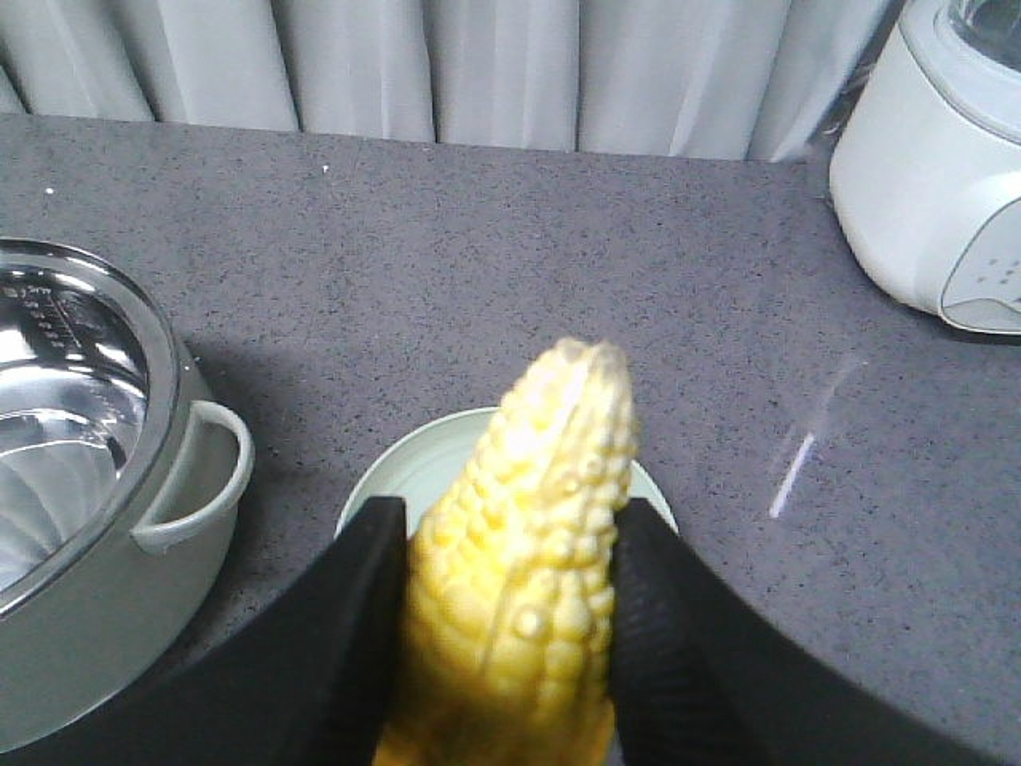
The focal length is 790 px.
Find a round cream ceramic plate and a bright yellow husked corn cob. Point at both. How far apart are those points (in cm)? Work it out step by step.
Round cream ceramic plate: at (423, 463), depth: about 50.2 cm
Bright yellow husked corn cob: at (508, 610), depth: about 10.3 cm
Offset in the image plane: about 6.4 cm
Depth offset = 50.2 - 10.3 = 39.9 cm
Straight-line distance = sqrt(offset in the image plane^2 + depth offset^2) = sqrt(6.4^2 + 39.9^2) = 40.4 cm
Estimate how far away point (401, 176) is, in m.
0.697
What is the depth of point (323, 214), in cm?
66.2
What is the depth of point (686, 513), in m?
0.499
